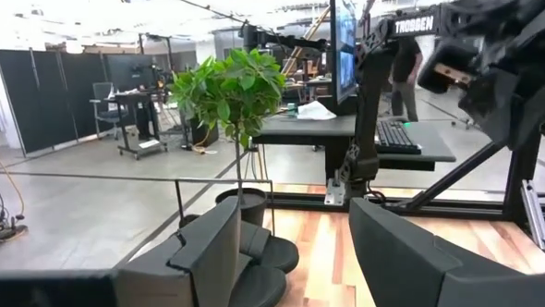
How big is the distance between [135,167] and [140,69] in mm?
1690

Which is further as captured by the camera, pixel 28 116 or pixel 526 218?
pixel 28 116

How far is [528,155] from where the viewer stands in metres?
0.678

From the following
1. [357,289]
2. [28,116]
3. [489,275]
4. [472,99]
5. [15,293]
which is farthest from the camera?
[28,116]

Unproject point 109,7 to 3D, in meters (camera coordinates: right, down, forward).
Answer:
(-2.668, -2.379, 4.840)

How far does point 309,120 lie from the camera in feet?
4.346

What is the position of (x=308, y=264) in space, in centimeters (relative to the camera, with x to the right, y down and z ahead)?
(7.4, 23.2, 62.1)

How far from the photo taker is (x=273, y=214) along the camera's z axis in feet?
2.738

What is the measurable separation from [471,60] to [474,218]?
581 millimetres

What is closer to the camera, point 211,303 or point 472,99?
point 211,303

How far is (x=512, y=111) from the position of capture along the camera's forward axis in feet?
0.915

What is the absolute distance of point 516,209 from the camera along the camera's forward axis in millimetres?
707

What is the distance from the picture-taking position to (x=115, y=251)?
221.5cm

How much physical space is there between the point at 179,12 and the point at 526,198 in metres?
5.122

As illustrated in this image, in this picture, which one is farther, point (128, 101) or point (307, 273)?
point (128, 101)

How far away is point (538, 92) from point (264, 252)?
17.17 inches

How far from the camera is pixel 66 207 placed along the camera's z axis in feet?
9.845

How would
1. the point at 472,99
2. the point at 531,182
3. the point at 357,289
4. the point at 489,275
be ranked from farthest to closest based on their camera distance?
the point at 531,182 > the point at 357,289 > the point at 472,99 > the point at 489,275

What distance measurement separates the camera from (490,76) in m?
0.297

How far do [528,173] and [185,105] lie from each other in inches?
31.11

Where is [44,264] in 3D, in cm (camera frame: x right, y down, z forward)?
(-164.1, 79.5, 210.0)

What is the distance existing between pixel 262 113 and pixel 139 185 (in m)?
3.229

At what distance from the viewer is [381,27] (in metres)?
0.603
